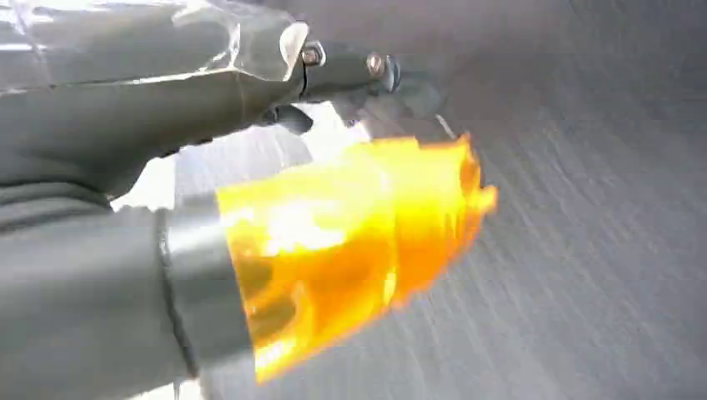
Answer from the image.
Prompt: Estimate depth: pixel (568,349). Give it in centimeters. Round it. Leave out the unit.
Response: 46

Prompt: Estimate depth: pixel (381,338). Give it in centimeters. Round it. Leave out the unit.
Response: 58

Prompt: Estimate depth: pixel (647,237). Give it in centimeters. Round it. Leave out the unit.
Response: 43

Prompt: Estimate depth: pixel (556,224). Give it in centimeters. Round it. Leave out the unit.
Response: 47

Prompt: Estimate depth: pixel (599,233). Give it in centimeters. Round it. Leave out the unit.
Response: 45

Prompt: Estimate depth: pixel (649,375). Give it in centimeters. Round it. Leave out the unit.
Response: 42

